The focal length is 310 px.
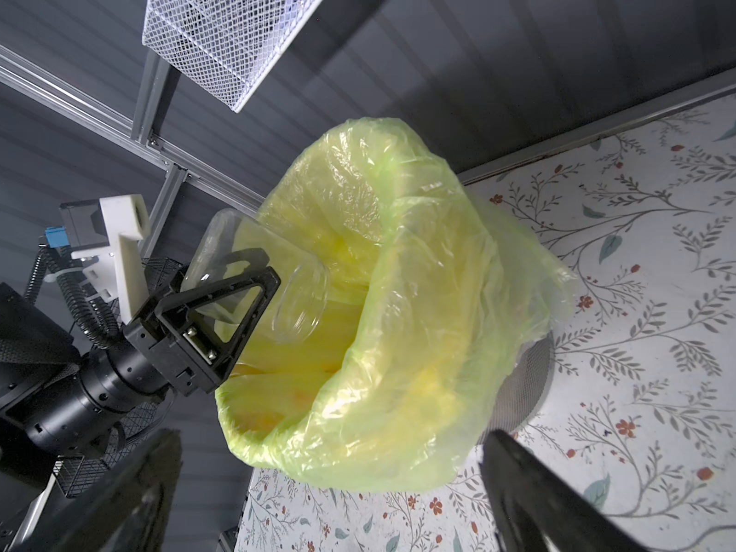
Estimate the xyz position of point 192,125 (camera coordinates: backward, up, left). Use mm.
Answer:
(-571, 278, 347)

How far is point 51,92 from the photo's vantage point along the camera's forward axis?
0.511m

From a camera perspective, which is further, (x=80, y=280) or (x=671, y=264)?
(x=671, y=264)

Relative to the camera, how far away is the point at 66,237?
17.9 cm

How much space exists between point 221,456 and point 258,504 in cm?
14.1

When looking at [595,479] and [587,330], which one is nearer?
[595,479]

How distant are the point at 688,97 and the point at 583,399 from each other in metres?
0.313

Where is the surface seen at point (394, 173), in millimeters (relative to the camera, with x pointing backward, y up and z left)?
(-191, 59, -15)

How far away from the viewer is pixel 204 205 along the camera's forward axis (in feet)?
2.348

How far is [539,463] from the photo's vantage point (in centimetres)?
8.4

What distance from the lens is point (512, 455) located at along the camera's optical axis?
0.291 ft

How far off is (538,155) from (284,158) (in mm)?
441

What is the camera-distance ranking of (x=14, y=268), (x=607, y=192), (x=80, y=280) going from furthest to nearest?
(x=14, y=268)
(x=607, y=192)
(x=80, y=280)

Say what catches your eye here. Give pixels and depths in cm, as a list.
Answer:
- jar (301, 300): 25.7 cm

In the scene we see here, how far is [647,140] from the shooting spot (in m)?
0.374

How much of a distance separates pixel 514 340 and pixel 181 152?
29.17 inches

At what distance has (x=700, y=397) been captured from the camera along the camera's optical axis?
28.6 cm

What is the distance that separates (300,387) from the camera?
0.299 meters
